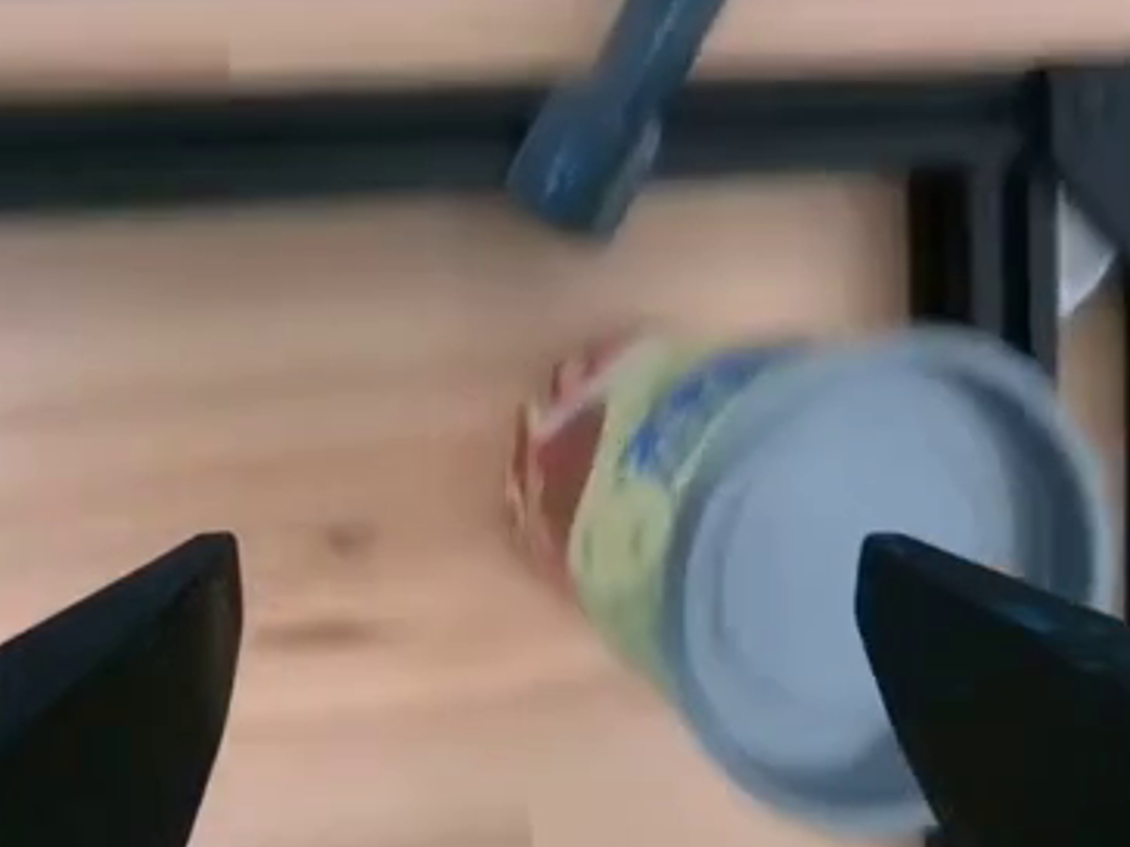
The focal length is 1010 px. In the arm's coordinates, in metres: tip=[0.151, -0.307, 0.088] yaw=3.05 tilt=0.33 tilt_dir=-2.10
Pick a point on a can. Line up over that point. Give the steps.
Can: at (715, 457)
Where the gripper would land: (450, 463)
Error right in the image ≈ 0.029 m
Error up in the image ≈ 0.009 m
Image right, in the arm's axes = (cos(yaw), sin(yaw)) = (cos(3.05), sin(3.05)) = (-0.996, 0.091)
Image up, in the arm's axes = (-sin(yaw), cos(yaw)) = (-0.091, -0.996)
Move = error right * image right + error up * image up = 0.029 * (-0.996, 0.091) + 0.009 * (-0.091, -0.996) = (-0.030, -0.006) m
Goal = tip + move = (0.151, -0.307) + (-0.030, -0.006) = (0.121, -0.313) m
Distance to move = sqrt((-0.030)^2 + (-0.006)^2) = 0.031 m
Already lined up (within 0.02 m)? 0.031 >= 0.02, so no
